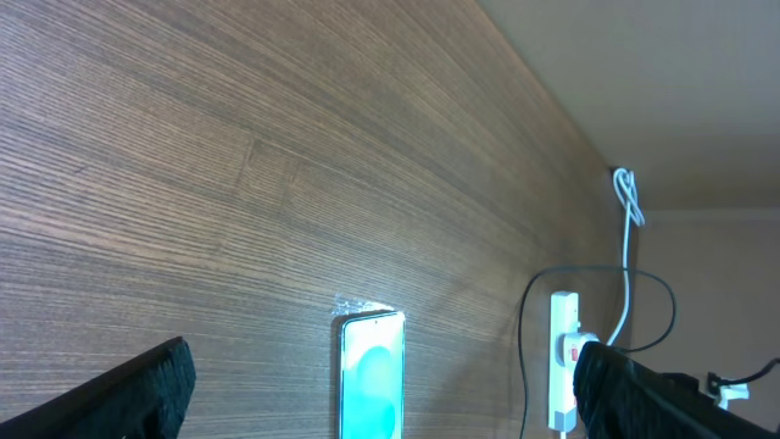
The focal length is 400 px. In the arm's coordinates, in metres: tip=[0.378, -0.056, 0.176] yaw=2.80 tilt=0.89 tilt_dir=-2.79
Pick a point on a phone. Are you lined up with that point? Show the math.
Phone: pixel (372, 333)
Going straight down, the gripper lands at: (166, 289)
Offset right in the image: about 0.160 m
Offset up in the image: about -0.047 m
Image right, in the arm's axes = (cos(yaw), sin(yaw)) = (cos(2.80), sin(2.80)) = (-0.942, 0.335)
Image up, in the arm's axes = (-sin(yaw), cos(yaw)) = (-0.335, -0.942)
Move = offset right * image right + offset up * image up = 0.160 * (-0.942, 0.335) + (-0.047) * (-0.335, -0.942) = (-0.135, 0.098) m
New position = tip + move = (0.378, -0.056) + (-0.135, 0.098) = (0.243, 0.042) m
Length of the move = sqrt((-0.135)^2 + 0.098^2) = 0.167 m
Lined up (within 0.02 m)? 0.167 >= 0.02, so no
